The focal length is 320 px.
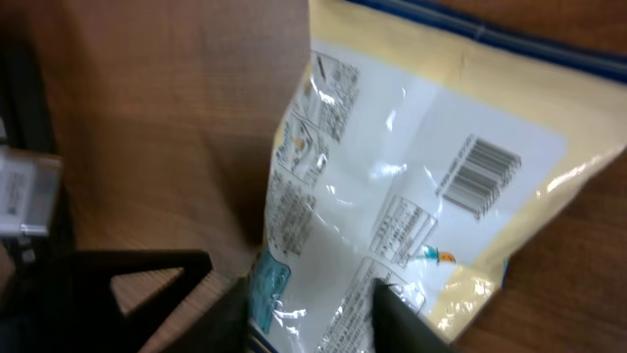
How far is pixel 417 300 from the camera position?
0.464ft

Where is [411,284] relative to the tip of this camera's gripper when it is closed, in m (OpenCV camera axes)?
(0.046, 0.014, 0.047)

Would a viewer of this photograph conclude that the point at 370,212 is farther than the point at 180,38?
No

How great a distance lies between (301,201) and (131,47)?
0.754 ft

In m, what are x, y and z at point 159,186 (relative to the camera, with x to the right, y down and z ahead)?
(-0.142, 0.010, 0.297)

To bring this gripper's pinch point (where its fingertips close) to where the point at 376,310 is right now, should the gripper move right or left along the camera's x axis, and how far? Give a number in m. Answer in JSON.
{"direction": "right", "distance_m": 0.018}

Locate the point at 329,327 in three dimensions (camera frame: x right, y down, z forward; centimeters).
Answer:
(1.0, 8.2, 17.0)

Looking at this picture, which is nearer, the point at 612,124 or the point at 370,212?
the point at 612,124

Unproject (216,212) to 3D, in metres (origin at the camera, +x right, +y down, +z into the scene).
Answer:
(-0.076, 0.029, 0.254)

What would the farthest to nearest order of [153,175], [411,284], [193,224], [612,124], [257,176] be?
[153,175] → [193,224] → [257,176] → [411,284] → [612,124]

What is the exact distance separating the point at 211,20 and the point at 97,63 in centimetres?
18.3

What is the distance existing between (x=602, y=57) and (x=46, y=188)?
0.246 m

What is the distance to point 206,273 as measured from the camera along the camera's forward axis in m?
0.219

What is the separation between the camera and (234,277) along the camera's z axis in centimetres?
25.6

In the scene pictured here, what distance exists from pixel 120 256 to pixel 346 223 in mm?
141

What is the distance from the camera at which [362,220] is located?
150 mm

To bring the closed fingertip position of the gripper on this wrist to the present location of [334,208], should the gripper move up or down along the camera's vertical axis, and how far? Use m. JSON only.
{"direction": "up", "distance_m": 0.019}

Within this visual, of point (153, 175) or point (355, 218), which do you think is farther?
point (153, 175)

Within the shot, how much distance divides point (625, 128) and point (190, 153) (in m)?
0.254

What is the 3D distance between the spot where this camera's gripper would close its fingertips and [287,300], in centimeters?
9.4

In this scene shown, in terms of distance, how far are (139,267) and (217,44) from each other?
15.2cm

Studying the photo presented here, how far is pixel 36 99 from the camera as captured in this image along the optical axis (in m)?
0.419

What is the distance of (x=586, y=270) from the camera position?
0.124 m

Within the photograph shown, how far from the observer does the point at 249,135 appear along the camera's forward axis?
216 millimetres

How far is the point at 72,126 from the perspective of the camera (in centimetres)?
38.6

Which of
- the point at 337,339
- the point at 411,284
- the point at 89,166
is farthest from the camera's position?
the point at 89,166

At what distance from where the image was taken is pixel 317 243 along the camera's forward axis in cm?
16.5
